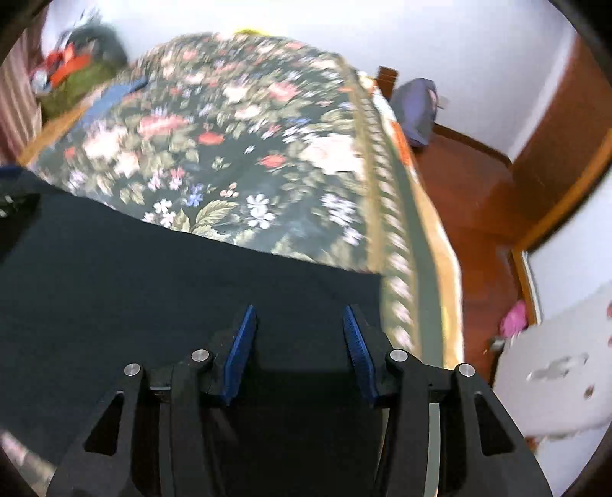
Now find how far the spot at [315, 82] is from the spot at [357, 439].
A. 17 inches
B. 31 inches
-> A
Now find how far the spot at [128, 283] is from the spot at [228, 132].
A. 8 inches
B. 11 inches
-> A
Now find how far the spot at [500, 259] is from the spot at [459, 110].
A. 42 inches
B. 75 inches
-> A
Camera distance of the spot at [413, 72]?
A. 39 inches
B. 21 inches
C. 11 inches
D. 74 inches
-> A
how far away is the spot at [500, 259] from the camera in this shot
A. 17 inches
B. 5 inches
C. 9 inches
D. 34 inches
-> D
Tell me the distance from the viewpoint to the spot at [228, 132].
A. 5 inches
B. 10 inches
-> B
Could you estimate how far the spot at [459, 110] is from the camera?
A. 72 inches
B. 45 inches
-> B
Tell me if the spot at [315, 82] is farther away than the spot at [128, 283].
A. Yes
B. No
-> A
